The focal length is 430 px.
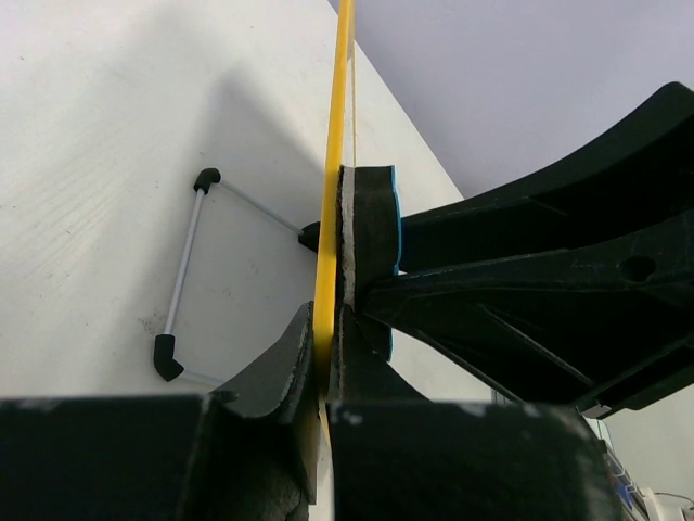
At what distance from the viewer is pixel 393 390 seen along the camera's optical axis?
0.079 meters

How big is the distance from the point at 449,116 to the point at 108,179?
684 millimetres

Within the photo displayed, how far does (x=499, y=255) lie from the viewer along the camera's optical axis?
0.556 ft

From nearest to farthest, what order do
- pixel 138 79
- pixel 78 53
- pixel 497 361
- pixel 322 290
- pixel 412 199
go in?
pixel 322 290 → pixel 497 361 → pixel 78 53 → pixel 138 79 → pixel 412 199

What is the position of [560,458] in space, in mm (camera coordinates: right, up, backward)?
(17, -15, -33)

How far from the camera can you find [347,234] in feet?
0.450

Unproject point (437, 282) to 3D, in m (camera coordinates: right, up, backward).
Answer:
(0.030, -0.006, -0.136)

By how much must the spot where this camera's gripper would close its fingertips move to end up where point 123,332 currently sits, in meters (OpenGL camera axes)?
(-0.115, -0.019, -0.081)

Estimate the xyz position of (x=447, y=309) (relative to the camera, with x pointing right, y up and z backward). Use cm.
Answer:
(3.4, -1.5, -14.1)

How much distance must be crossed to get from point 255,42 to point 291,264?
255 millimetres

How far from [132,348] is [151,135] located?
0.151 m

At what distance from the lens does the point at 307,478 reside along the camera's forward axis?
0.255ft

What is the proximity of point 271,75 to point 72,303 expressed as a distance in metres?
0.328

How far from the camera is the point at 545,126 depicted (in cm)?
78.2

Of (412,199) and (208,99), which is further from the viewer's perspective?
(412,199)

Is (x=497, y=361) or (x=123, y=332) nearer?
(x=497, y=361)

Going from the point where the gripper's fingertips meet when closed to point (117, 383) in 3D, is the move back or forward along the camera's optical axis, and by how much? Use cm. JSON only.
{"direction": "forward", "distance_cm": 6.9}

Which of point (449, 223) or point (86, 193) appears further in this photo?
point (86, 193)

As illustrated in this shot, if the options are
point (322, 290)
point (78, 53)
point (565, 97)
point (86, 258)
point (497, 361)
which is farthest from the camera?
point (565, 97)

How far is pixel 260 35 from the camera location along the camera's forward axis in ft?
1.518

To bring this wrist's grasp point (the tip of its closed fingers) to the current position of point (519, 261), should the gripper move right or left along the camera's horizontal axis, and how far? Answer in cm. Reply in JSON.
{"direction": "right", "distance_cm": 6.0}

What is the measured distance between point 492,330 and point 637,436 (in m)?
1.337

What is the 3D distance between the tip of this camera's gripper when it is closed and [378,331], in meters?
0.020

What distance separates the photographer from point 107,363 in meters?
0.218

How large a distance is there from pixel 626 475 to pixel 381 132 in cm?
103.1

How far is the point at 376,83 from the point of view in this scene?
700 mm

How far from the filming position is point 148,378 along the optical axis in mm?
232
